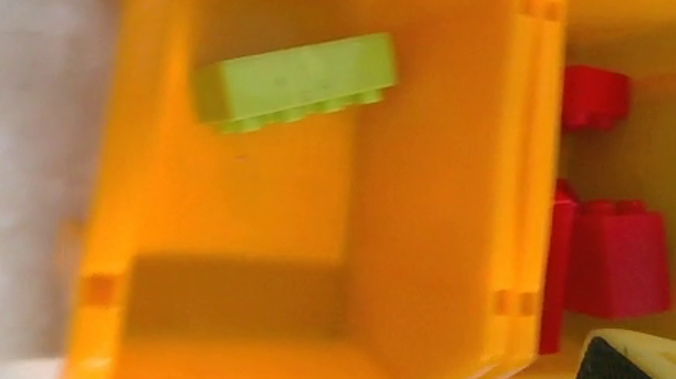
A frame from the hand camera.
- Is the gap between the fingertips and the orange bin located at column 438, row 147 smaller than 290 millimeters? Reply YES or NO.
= YES
